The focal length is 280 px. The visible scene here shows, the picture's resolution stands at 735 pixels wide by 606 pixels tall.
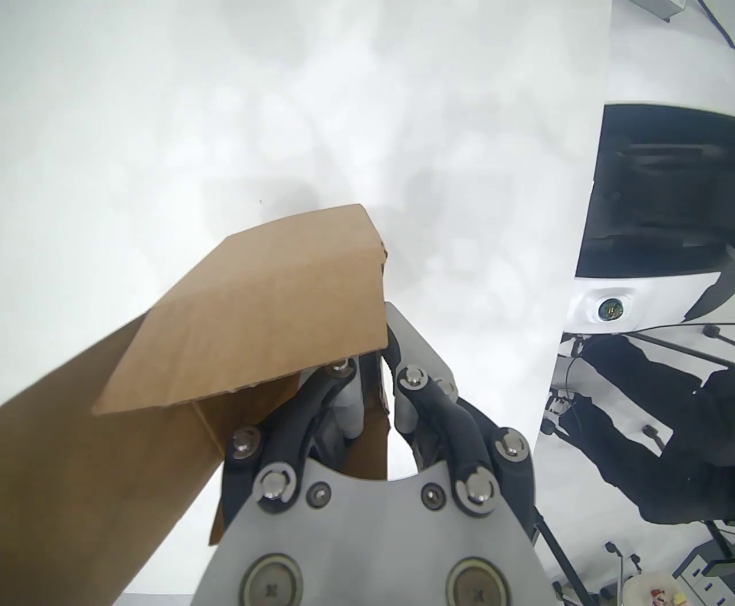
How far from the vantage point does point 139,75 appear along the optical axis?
142mm

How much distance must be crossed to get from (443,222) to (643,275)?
0.534m

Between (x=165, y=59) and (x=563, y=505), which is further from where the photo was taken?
(x=563, y=505)

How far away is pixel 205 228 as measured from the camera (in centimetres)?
17.5

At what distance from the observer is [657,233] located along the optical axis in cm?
52.5

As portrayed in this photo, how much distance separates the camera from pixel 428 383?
0.089 meters

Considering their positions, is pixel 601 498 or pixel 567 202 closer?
pixel 567 202

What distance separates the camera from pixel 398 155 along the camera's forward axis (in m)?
0.172

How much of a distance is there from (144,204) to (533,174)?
257 mm

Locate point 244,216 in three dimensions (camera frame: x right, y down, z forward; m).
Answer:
(-0.084, -0.057, 0.175)

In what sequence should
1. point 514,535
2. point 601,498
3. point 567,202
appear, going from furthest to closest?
point 601,498, point 567,202, point 514,535

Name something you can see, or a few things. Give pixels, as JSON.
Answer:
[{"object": "carton", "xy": [259, 311]}]

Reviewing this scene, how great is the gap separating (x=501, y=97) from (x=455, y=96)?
31 millimetres

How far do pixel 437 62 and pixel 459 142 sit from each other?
47 millimetres

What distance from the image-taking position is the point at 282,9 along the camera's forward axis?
0.457 feet

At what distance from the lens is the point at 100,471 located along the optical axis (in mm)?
70

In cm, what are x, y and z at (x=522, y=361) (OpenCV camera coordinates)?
(12.8, 5.1, 23.6)

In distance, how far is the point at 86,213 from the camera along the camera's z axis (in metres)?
0.163
